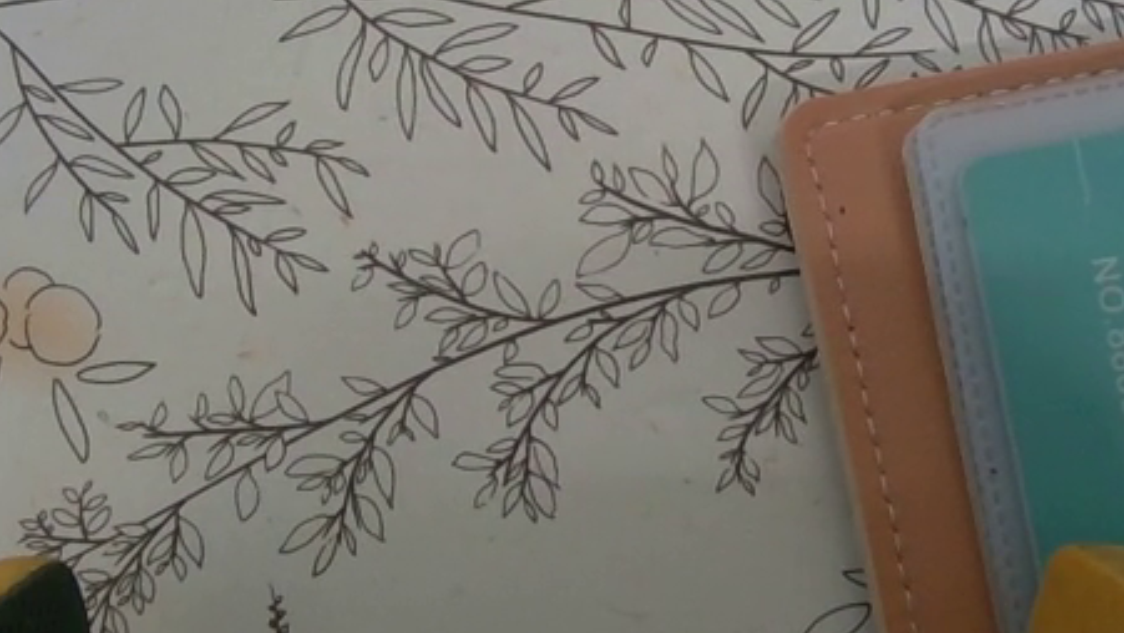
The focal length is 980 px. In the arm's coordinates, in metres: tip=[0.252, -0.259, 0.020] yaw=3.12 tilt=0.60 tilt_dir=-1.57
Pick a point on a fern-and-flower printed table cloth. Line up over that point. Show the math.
Fern-and-flower printed table cloth: pixel (372, 135)
Where the gripper would land: (557, 577)
Error right in the image ≈ -0.020 m
Error up in the image ≈ 0.049 m
Image right, in the arm's axes = (cos(yaw), sin(yaw)) = (cos(3.12), sin(3.12)) = (-1.000, 0.022)
Image up, in the arm's axes = (-sin(yaw), cos(yaw)) = (-0.022, -1.000)
Move = error right × image right + error up × image up = -0.020 × (-1.000, 0.022) + 0.049 × (-0.022, -1.000) = (0.019, -0.049) m
Goal = tip + move = (0.252, -0.259) + (0.019, -0.049) = (0.271, -0.308) m
Distance to move = √(0.019² + (-0.049)²) = 0.053 m
Lined up before the move (within 0.02 m)? 0.053 ≥ 0.02, so no
